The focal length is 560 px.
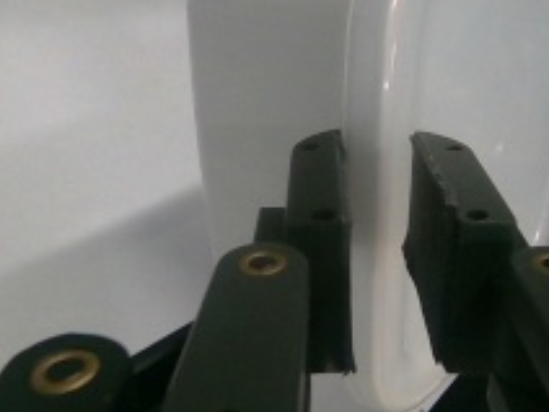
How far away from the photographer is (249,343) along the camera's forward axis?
0.062m

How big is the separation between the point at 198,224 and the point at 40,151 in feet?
0.196

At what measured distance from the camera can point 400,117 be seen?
11.7 centimetres

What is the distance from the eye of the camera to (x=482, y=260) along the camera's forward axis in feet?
0.257

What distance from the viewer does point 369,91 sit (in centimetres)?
11.3

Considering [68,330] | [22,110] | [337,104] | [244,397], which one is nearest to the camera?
[244,397]

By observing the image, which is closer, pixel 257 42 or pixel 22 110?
pixel 257 42

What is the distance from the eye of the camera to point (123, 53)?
237 millimetres

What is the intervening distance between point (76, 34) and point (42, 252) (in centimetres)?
9.2

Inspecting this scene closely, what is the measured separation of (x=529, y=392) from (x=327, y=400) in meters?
0.154

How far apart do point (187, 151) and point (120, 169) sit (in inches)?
1.17

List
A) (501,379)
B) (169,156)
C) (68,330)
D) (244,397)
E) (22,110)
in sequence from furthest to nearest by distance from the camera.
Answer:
(169,156) → (22,110) → (68,330) → (501,379) → (244,397)

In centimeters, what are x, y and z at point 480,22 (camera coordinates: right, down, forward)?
(5.8, -5.2, 15.2)

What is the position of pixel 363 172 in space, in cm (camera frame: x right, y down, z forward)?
(2.0, -0.7, 12.1)

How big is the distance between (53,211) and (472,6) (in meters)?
0.145

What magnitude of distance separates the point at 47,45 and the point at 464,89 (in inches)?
6.10

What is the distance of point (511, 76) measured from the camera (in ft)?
0.558

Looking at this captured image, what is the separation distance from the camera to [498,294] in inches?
3.05

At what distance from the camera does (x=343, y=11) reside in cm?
11.5

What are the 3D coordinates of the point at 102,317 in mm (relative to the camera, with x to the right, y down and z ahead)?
(-54, 35, 187)

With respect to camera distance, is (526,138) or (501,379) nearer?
(501,379)

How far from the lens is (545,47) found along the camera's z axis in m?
0.172

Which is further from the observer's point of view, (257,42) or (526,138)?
(526,138)
